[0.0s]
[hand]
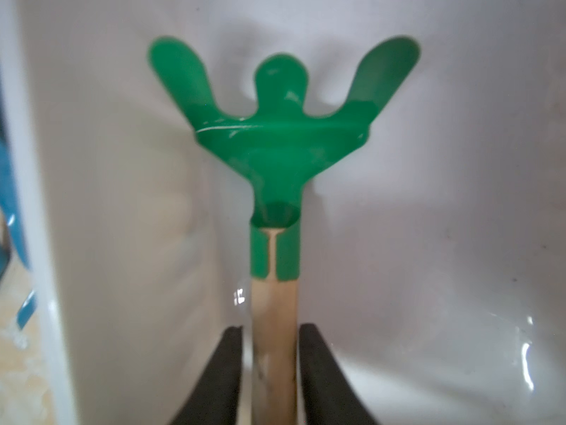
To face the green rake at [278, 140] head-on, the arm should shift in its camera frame up.
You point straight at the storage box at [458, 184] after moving 73mm to the right and 55mm up.
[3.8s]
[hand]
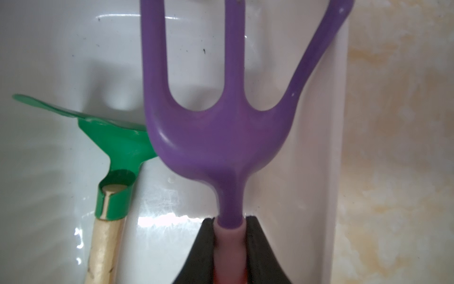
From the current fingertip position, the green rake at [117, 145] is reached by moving 69mm to the left, 41mm up and 23mm forward.
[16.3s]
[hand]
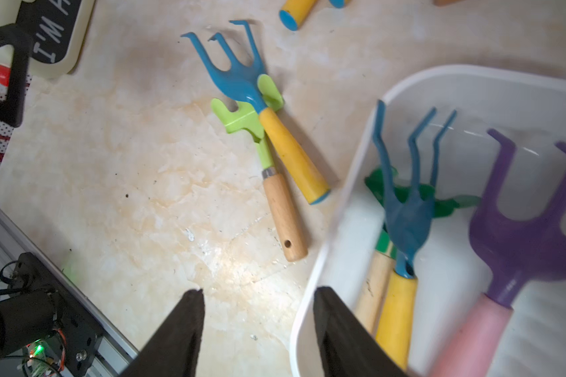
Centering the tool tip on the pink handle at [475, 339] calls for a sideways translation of 156mm to the right.
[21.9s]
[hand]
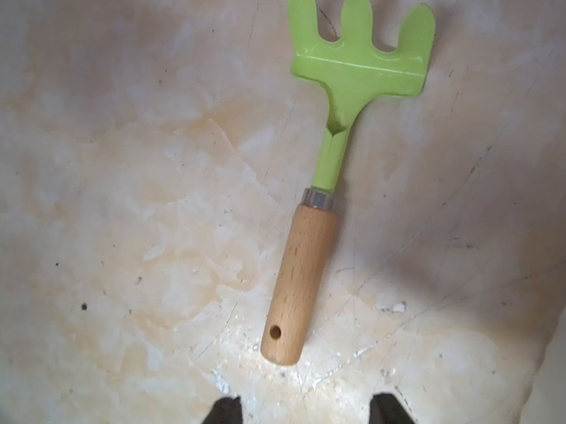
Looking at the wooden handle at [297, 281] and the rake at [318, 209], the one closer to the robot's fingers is the wooden handle.
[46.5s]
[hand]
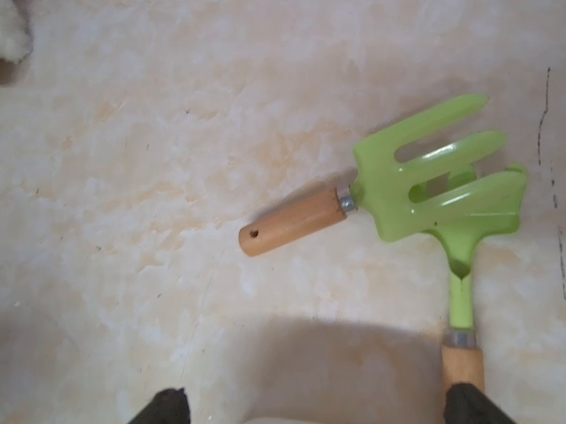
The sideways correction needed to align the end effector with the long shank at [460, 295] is 91mm to the right.
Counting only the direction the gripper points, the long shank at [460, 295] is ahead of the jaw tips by 101mm.
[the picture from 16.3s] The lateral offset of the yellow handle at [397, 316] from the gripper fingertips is 104mm to the right.
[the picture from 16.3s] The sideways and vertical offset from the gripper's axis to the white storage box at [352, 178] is 67mm to the right and 18mm up.
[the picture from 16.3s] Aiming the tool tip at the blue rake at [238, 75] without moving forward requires 20mm to the left and 73mm up.
